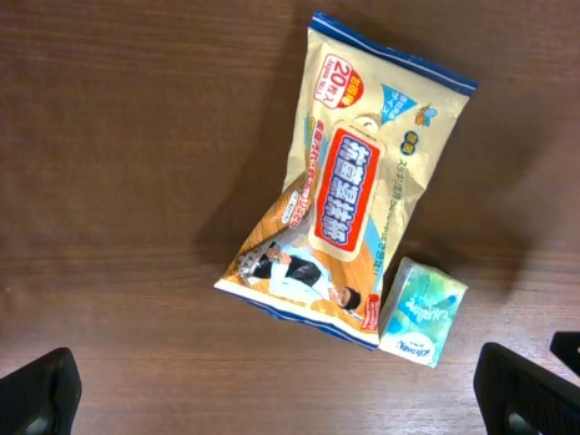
To align with the gripper, the snack packet @ (383, 101) must be shifted in the image frame to the left.
From the small packet @ (424, 298), the spot where the snack packet @ (383, 101) is lies, in the camera's frame, 3.6 centimetres left, 15.1 centimetres up and 1.4 centimetres back.
